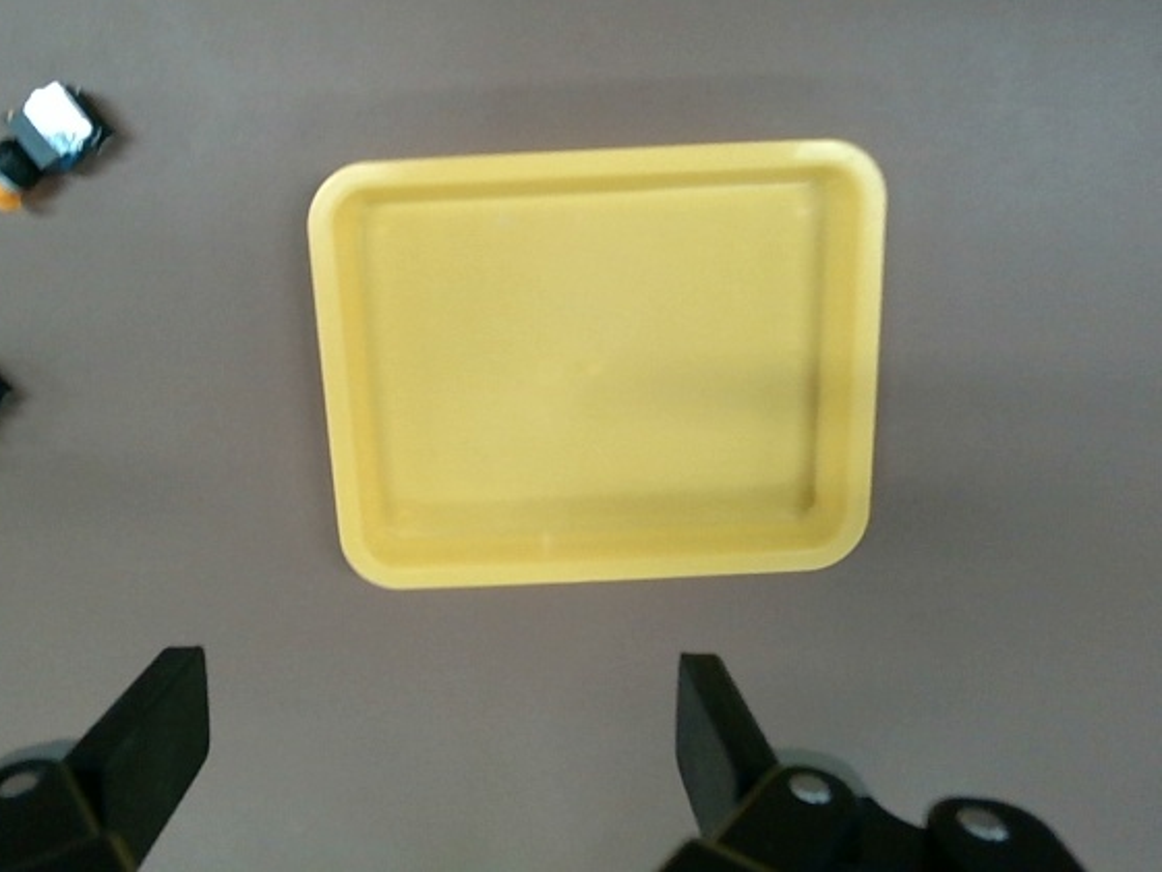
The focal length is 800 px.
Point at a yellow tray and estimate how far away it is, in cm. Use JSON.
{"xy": [597, 359], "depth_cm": 50.6}
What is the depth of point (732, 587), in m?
0.541
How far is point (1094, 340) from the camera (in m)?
0.501
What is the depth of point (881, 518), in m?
0.529
